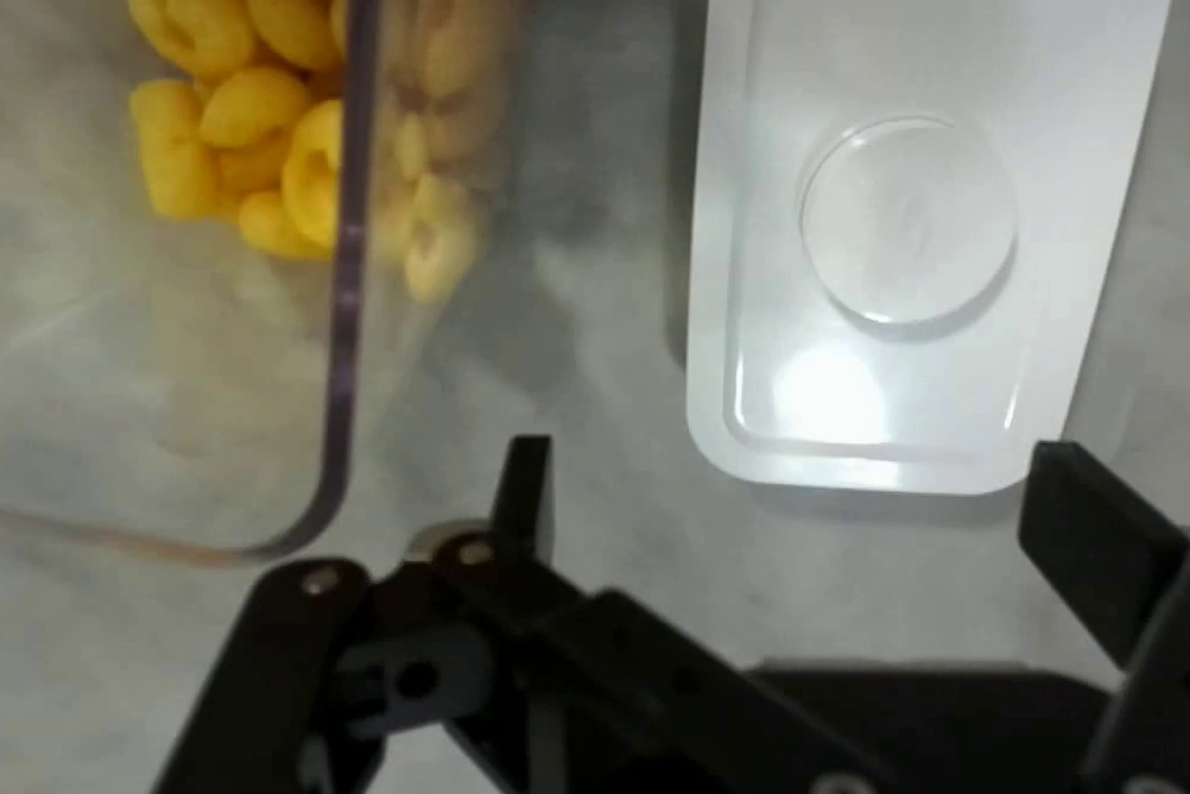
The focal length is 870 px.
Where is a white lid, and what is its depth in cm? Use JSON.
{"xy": [930, 67], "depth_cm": 23.6}
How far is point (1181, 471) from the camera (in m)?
0.283
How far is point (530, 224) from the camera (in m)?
0.264
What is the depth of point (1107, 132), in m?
0.239
